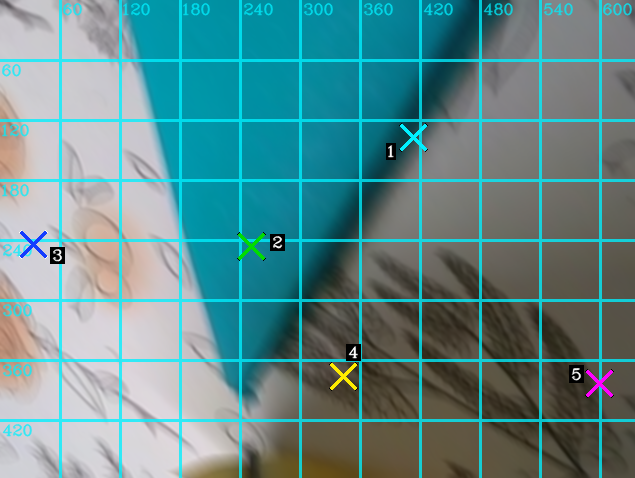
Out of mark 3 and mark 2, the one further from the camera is mark 3.
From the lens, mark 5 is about sixty-nine millimetres away.
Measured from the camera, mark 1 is sixty-six millimetres away.
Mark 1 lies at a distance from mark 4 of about thirty-one millimetres.
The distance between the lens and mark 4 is eighty-three millimetres.
